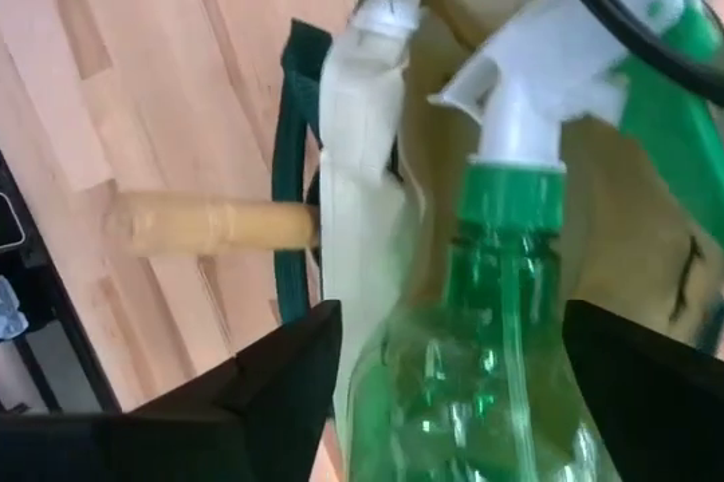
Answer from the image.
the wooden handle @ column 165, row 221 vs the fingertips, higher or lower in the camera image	higher
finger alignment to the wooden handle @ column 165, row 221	left 7 cm / up 2 cm
